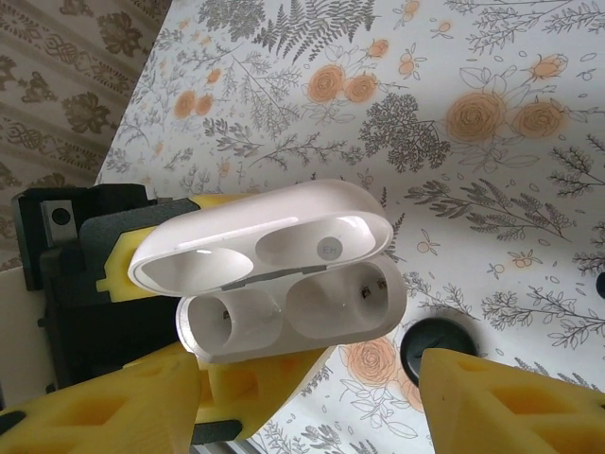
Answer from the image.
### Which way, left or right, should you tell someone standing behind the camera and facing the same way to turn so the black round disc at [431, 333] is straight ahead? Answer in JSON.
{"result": "right"}

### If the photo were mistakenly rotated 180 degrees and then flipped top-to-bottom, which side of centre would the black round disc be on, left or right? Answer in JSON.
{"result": "left"}

